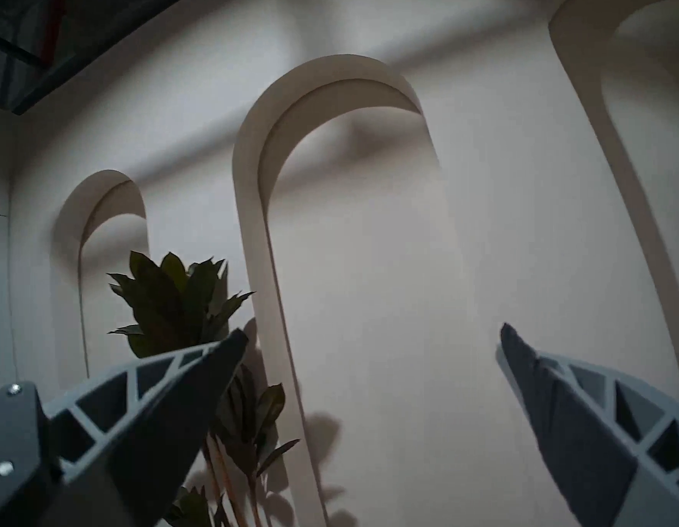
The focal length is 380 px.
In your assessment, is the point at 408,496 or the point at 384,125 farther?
the point at 384,125

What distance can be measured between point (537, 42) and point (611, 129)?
41.4 centimetres

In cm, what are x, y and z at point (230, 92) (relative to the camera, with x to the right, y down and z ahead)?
(-48.5, -74.0, 159.0)

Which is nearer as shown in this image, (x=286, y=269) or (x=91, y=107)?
(x=286, y=269)

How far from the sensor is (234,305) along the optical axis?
4.169 ft

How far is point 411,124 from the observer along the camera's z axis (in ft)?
4.805

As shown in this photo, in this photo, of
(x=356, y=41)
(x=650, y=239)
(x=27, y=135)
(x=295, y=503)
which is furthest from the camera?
(x=27, y=135)

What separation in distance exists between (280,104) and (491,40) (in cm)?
91.8

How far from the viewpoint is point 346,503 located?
141.0 centimetres

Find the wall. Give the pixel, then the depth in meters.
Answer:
(372, 334), 1.440 meters

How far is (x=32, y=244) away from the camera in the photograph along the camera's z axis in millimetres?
2016

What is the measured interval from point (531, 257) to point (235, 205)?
3.625 feet

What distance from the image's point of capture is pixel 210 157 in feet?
5.188

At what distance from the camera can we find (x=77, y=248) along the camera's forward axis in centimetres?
210.4

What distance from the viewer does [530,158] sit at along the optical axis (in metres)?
1.108

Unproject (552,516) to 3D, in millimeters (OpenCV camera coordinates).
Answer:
(616, 755, 975)

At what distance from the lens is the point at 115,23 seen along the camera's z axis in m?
1.875

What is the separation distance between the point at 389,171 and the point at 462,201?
15.70 inches
